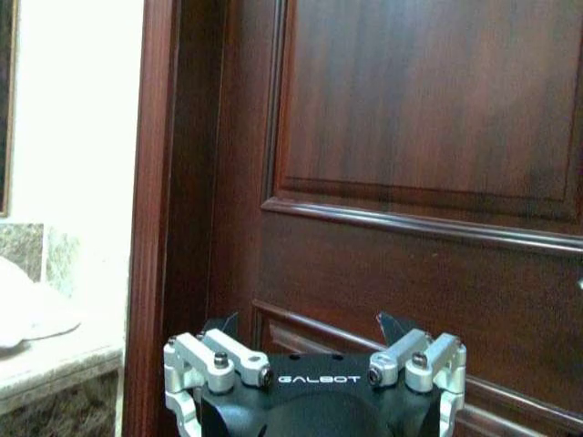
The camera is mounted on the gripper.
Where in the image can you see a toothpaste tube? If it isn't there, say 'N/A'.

N/A

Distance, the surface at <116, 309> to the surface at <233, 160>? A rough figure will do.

Roughly 0.31 m

